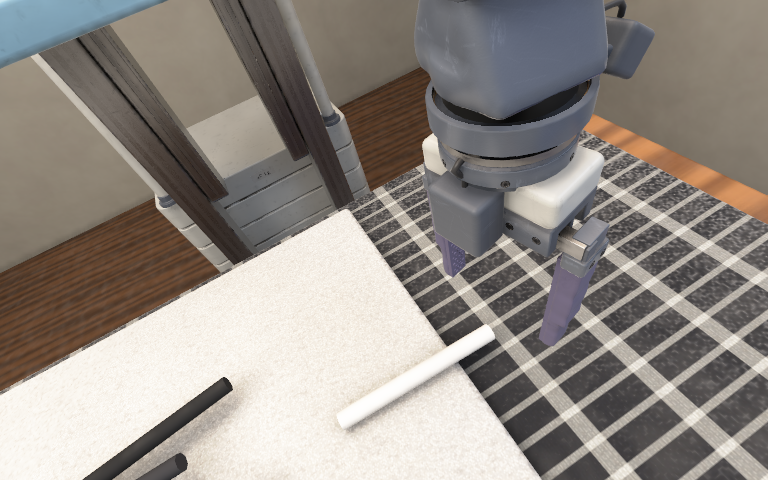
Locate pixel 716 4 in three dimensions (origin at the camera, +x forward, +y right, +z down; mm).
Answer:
(1045, 953, -675)

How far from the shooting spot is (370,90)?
226.6cm

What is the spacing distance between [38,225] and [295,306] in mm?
2214

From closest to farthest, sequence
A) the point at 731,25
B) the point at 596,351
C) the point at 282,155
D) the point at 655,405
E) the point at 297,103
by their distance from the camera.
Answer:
the point at 655,405 → the point at 596,351 → the point at 297,103 → the point at 282,155 → the point at 731,25

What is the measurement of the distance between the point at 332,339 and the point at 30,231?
230.6 cm

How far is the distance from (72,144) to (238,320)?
191.6 centimetres

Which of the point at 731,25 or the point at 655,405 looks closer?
the point at 655,405

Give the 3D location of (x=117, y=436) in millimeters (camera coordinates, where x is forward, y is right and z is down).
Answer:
(372, -272, 201)

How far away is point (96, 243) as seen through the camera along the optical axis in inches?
74.86

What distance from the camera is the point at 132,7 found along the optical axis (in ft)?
1.217

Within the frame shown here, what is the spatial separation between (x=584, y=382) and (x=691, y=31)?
4.468 feet

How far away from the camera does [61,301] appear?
66.00 inches

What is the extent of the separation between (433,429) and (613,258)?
0.260 metres

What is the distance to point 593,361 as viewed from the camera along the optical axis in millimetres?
331

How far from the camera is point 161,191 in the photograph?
2.781ft

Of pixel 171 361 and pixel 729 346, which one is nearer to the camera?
pixel 729 346

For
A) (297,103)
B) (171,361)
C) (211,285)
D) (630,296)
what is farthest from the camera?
(297,103)

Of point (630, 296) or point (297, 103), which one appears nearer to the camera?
point (630, 296)

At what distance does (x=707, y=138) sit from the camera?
4.081ft

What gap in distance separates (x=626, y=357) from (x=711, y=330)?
0.079 m

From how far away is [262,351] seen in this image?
1.304 feet

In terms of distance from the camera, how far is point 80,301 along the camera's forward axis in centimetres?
164.8

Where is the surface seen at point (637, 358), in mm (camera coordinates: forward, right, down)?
(324, 225, 105)
